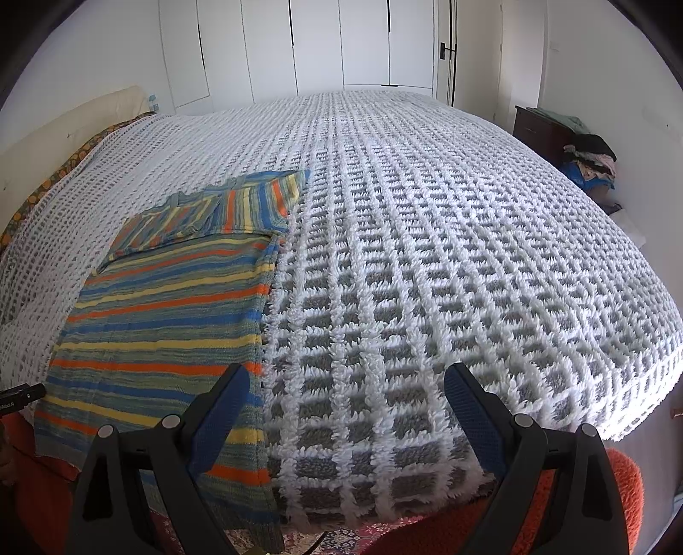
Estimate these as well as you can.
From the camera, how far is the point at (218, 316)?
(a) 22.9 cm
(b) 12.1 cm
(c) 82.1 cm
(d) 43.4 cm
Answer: a
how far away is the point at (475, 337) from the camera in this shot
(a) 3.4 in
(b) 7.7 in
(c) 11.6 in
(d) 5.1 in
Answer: b
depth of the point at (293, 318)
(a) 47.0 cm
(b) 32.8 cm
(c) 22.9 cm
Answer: c
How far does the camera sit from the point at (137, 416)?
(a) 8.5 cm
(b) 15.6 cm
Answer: b
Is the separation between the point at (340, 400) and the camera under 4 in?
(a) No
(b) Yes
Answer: a
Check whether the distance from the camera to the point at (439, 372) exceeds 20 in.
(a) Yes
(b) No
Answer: b
